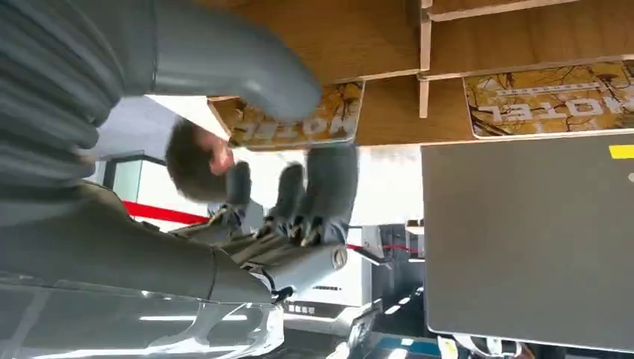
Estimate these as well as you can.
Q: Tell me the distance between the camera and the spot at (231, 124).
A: 6.5 inches
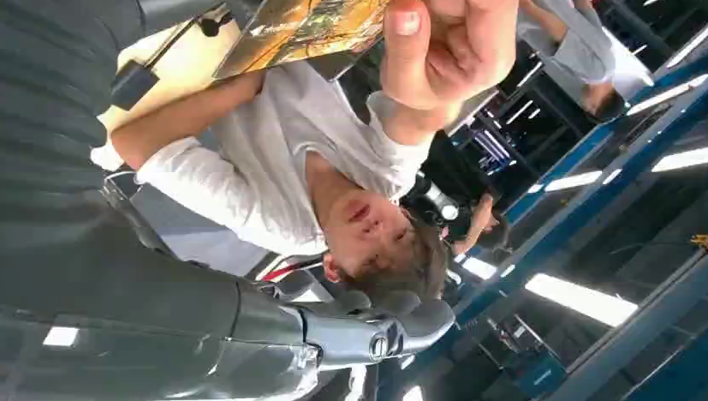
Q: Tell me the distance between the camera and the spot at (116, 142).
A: 21.9 inches
